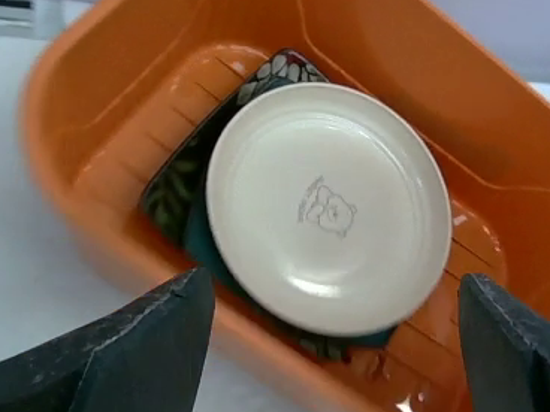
Depth reading at the dark floral square plate @ (186, 161)?
Answer: Approx. 41.6 centimetres.
Hey, how wide's the cream plate @ (329, 209)?
Answer: Approx. 19.3 centimetres.
